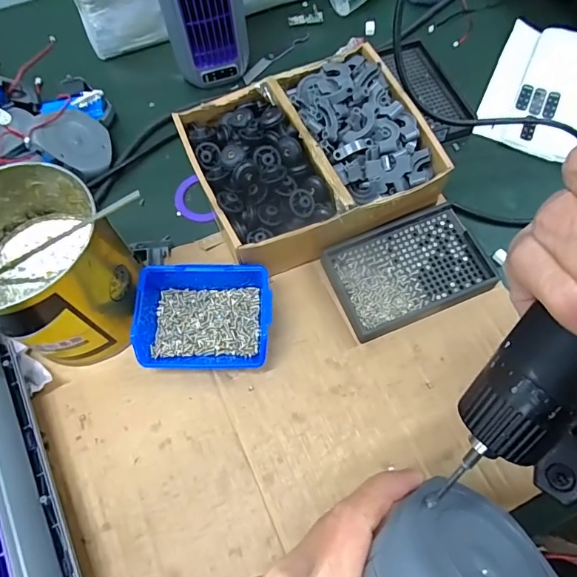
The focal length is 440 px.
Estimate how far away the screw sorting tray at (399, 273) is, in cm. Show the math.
Opposite edges: (339, 302), (479, 244)
Actual span ~ 14.3 cm
Apparent span = sqrt((479 - 339)**2 + (302 - 244)**2) = 152 px
Distance = focal length * actual span / apparent span = 440 * 14.3 / 152 = 41.4 cm
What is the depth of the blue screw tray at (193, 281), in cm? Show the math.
Opposite edges: (133, 316), (272, 316)
Actual span ~ 12.1 cm
Apparent span = 272 - 133 = 139 px
Distance = focal length * actual span / apparent span = 440 * 12.1 / 139 = 38.3 cm
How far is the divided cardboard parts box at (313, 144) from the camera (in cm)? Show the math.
Opposite edges: (210, 205), (418, 110)
Actual span ~ 22.1 cm
Apparent span = sqrt((418 - 210)**2 + (205 - 110)**2) = 229 px
Distance = focal length * actual span / apparent span = 440 * 22.1 / 229 = 42.5 cm
